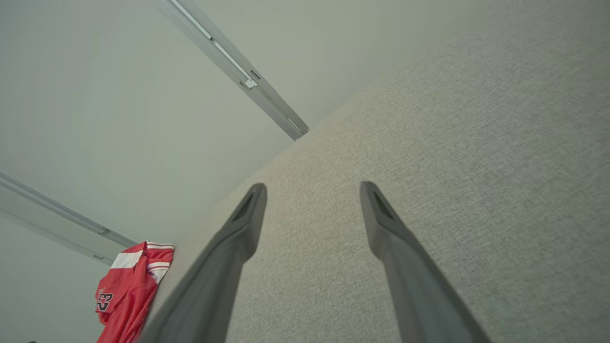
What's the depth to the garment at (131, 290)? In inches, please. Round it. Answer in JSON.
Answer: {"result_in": 18}
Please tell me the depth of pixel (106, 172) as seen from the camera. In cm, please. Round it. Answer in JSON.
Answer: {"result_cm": 90}
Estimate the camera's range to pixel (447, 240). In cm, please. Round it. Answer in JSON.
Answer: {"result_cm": 18}
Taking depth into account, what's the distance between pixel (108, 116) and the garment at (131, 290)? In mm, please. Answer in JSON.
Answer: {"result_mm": 605}
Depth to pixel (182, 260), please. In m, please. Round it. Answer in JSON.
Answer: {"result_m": 0.49}
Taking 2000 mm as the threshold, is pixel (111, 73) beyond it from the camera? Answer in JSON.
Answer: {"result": false}
